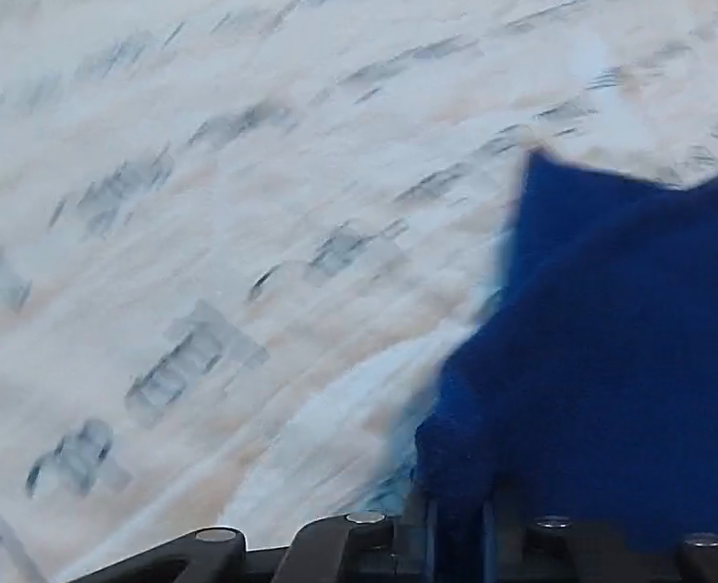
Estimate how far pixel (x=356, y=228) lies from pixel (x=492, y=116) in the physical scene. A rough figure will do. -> Approx. 0.11 meters
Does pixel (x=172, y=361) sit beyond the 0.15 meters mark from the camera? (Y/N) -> Y
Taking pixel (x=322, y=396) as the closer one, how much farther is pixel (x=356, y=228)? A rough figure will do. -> Approx. 0.05 meters
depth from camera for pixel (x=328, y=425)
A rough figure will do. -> Approx. 0.19 meters
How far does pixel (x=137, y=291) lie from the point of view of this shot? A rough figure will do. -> Approx. 0.21 meters
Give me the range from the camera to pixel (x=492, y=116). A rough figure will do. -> Approx. 0.32 meters
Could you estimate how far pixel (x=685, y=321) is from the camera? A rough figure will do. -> Approx. 0.23 meters
